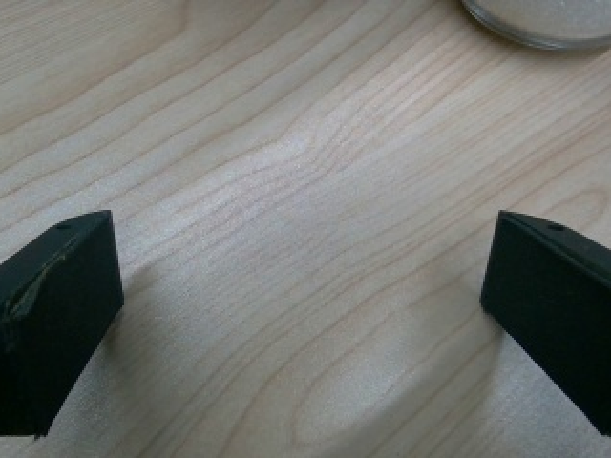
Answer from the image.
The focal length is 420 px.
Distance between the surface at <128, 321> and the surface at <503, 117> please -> 15.2 cm
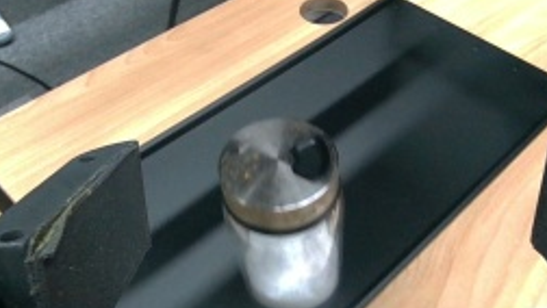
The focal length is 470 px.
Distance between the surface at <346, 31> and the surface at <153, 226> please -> 25.9 cm
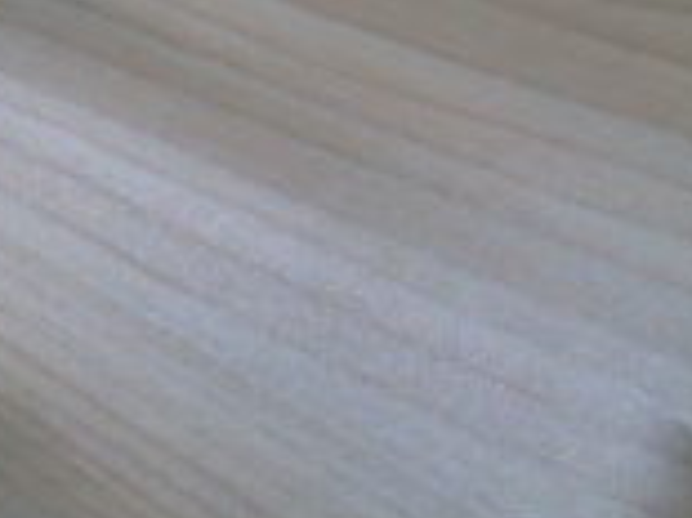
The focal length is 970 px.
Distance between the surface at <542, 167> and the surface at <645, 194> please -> 1.1 cm
